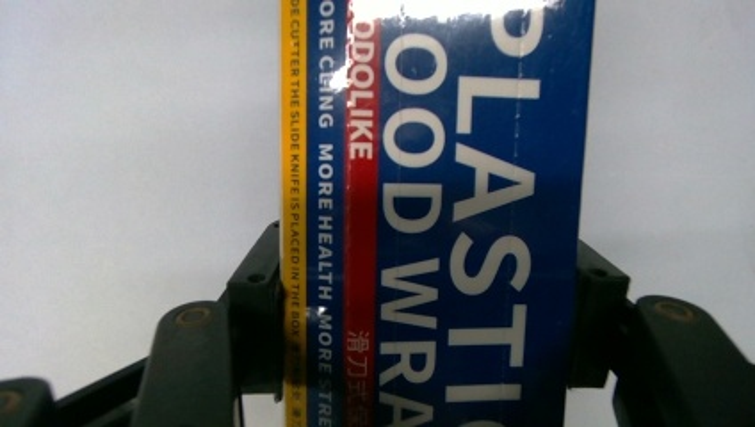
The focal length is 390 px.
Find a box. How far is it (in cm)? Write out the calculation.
Position in the image: (433, 88)
Edge pixels: (282, 213), (577, 213)
Span in pixels = 577 - 282 = 295 px
Actual span ≈ 4.3 cm
Depth = focal length · actual span / span in pixels = 390 · 4.3 / 295 = 5.7 cm
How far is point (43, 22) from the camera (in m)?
0.111
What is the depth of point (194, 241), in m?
0.119
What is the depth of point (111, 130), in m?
0.115
